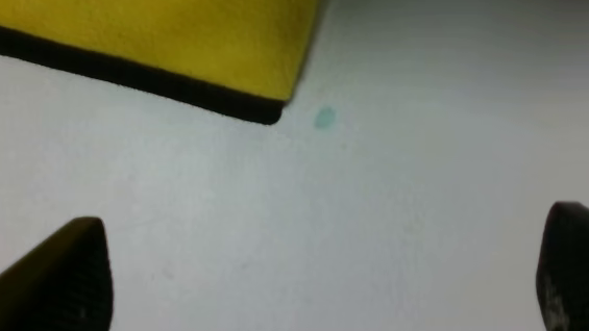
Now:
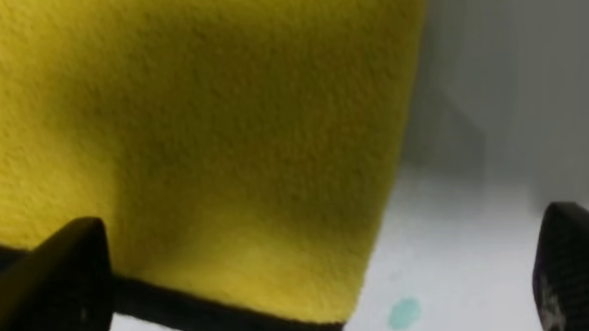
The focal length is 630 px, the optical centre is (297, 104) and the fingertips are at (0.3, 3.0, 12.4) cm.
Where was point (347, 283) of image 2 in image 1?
[283, 73]
